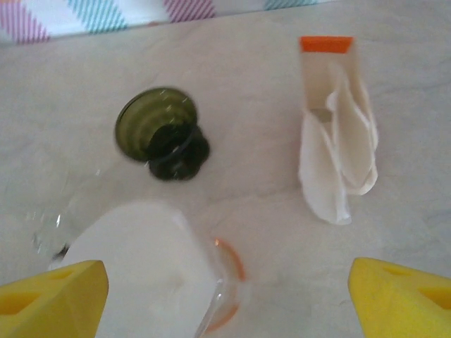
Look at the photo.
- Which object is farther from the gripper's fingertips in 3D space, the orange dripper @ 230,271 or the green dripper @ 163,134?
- the green dripper
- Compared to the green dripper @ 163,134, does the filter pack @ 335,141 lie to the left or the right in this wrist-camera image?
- right
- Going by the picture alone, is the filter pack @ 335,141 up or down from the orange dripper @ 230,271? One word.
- up
